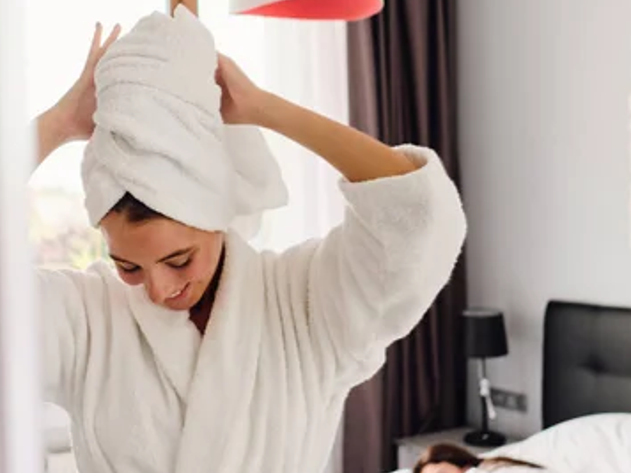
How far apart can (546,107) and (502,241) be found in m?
0.56

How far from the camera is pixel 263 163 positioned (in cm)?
106

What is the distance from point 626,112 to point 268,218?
1.29m

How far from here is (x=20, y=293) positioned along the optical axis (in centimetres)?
34

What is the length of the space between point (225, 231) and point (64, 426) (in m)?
1.80

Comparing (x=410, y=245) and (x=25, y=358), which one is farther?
(x=410, y=245)

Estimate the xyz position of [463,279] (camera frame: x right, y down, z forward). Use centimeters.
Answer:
(61, 18, 401)

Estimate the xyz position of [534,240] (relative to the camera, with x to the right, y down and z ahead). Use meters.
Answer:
(0.83, 0.01, 3.69)

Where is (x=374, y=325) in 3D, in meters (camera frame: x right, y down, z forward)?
(0.06, 0.09, 1.01)

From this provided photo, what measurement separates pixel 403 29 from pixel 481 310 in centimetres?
116

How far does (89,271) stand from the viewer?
1.12m

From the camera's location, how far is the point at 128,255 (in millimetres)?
968

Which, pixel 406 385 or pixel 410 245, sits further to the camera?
pixel 406 385

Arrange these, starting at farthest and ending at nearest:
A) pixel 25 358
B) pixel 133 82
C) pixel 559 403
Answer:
pixel 559 403, pixel 133 82, pixel 25 358

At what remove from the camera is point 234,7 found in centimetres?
210

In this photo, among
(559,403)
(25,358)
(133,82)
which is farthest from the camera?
(559,403)

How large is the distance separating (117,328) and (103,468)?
150 mm

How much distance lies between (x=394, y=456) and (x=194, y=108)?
10.2 ft

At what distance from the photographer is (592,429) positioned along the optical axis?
3007 mm

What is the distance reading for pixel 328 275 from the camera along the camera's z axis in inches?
41.1

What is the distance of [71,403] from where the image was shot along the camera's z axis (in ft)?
3.39

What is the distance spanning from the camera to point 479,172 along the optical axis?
394 cm
